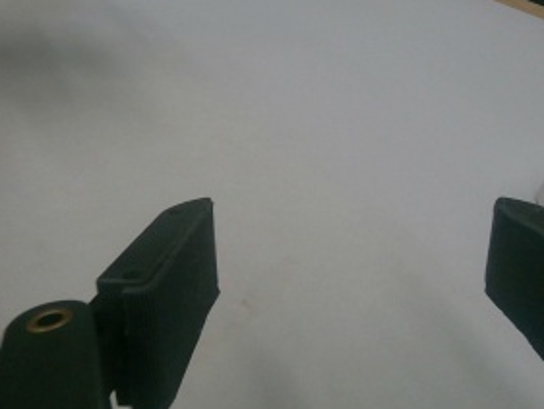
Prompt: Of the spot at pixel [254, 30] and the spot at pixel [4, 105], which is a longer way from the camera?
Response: spot at pixel [254, 30]

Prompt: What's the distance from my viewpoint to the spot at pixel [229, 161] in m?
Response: 0.25

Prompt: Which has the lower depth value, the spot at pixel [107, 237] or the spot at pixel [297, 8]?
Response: spot at pixel [107, 237]

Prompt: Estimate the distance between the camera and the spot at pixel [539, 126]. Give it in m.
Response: 0.27

